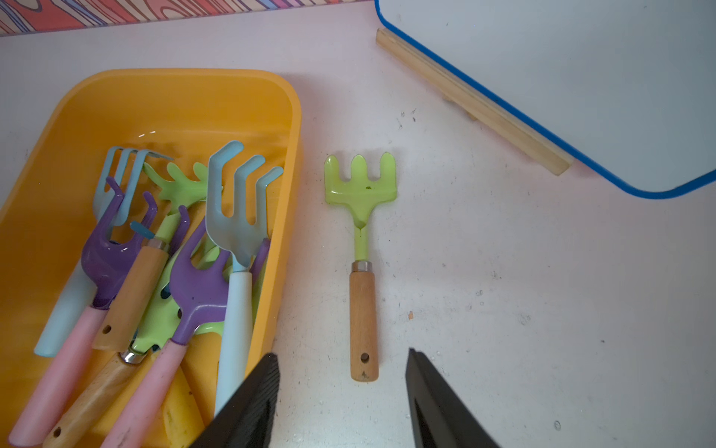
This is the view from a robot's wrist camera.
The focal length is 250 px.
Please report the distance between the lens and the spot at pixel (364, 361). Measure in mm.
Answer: Its depth is about 197 millimeters.
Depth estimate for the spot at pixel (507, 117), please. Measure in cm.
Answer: It's 22.1 centimeters away.
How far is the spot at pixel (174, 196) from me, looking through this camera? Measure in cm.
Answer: Looks like 26.7 centimeters.
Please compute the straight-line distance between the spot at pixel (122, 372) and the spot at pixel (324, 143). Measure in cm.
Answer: About 27.4 centimeters apart.
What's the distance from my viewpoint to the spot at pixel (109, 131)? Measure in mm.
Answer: About 281 millimeters.
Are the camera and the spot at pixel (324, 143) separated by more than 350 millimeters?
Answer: no
